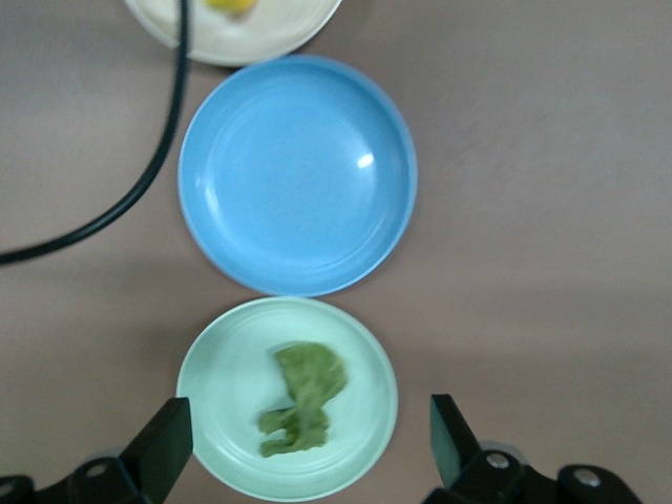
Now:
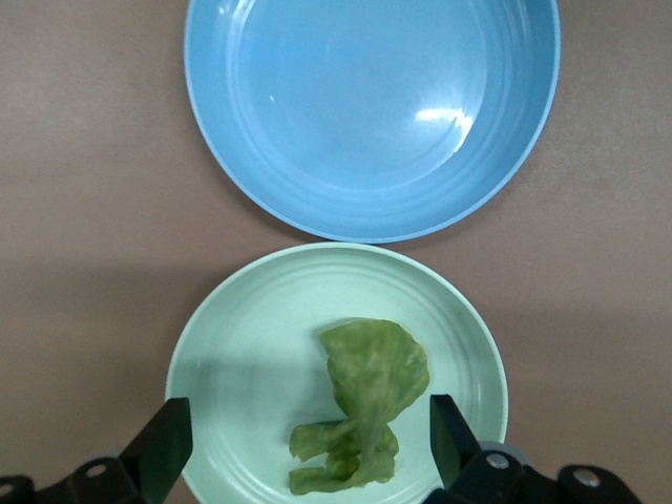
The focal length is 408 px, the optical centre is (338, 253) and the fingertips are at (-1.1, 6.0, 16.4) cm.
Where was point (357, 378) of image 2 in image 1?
[297, 381]
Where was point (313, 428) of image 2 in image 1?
[272, 414]
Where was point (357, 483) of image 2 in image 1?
[300, 447]
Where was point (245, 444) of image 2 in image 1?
[230, 426]
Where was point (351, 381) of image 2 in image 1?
[293, 383]
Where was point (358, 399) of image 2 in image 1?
[297, 394]
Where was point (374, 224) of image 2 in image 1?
[306, 282]
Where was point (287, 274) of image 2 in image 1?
[250, 316]
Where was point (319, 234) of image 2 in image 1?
[270, 292]
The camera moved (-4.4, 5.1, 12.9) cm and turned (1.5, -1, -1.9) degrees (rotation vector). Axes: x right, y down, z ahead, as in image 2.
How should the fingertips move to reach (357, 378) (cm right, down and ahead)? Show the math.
Match in image 1: (297, 381)
Lens distortion: small
Corrected for the turn = (297, 381) rotated by (-1.5, 1, 1.9) degrees = (299, 391)
Parallax in x = 299 - 357 = -58 px
Pixels from centre = 299 - 338 = -39 px
Depth = (focal length · move right - pixels from centre · move ahead) / parallax = (408 · (-4.4) - (-39) · 12.9) / (-58) = (-1795.2 - (-503.1)) / (-58) = -1292.1 / (-58) = 22.3 cm
Right of the camera = (x - centre x) · depth / focal length = (357 - 338) · 22.3 / 408 = 1.0 cm
Down from the camera = (y - centre y) · depth / focal length = (378 - 253) · 22.3 / 408 = 6.8 cm
Offset = (right, down, depth) - fingertips = (1.0, 6.8, 22.3) - (-1.1, 6.0, 16.4) = (2.1, 0.8, 5.9) cm
Between the fingers? no
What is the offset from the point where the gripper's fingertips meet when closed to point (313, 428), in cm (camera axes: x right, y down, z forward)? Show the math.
Match in image 1: (272, 414)
Lens distortion: small
Corrected for the turn = (272, 414) rotated by (-1.5, 1, 1.9) degrees = (273, 424)
Parallax in x = 273 - 313 = -40 px
Pixels from centre = 273 - 338 = -65 px
Depth = (focal length · move right - pixels from centre · move ahead) / parallax = (408 · (-4.4) - (-65) · 12.9) / (-40) = (-1795.2 - (-838.5)) / (-40) = -956.7 / (-40) = 23.9 cm
Right of the camera = (x - centre x) · depth / focal length = (313 - 338) · 23.9 / 408 = -1.5 cm
Down from the camera = (y - centre y) · depth / focal length = (428 - 253) · 23.9 / 408 = 10.3 cm
Offset = (right, down, depth) - fingertips = (-1.5, 10.3, 23.9) - (-1.1, 6.0, 16.4) = (-0.4, 4.3, 7.5) cm
Between the fingers? no
